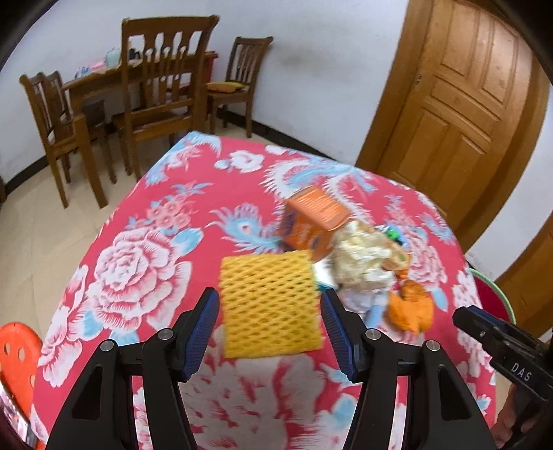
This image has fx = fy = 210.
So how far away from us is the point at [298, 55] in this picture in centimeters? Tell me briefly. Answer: Its depth is about 111.5 centimeters.
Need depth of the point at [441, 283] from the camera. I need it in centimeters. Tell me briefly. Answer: The camera is 23.2 centimeters from the point at [441, 283].
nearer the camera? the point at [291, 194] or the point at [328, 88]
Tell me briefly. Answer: The point at [291, 194] is closest.
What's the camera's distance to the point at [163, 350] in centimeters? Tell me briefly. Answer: Roughly 6.3 centimeters from the viewpoint.
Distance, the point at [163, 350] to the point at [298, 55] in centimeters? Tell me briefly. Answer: 172.1 centimeters or so.
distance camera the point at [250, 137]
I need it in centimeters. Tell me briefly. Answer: 169.9 centimeters.
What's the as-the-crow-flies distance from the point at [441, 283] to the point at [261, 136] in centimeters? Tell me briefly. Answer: 182.9 centimeters
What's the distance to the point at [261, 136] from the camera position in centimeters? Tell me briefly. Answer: Depth: 175.1 centimeters.
